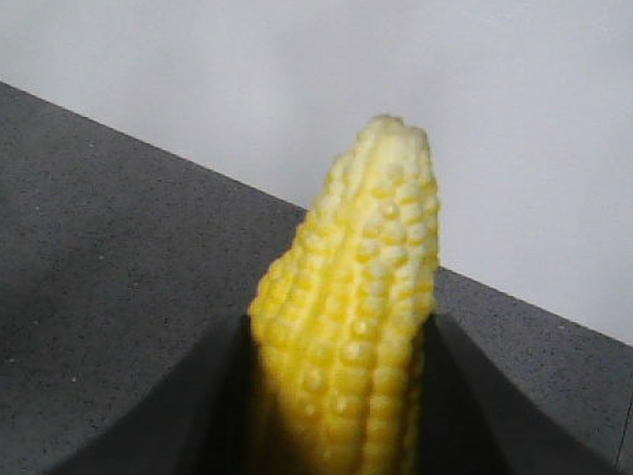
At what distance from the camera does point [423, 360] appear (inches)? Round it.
4 inches
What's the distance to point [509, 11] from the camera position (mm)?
410 millimeters
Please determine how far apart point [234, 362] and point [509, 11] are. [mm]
373 millimeters
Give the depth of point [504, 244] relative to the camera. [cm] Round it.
53 centimeters
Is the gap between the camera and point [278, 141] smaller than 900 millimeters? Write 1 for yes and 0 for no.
1
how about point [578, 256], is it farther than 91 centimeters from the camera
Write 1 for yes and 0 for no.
0
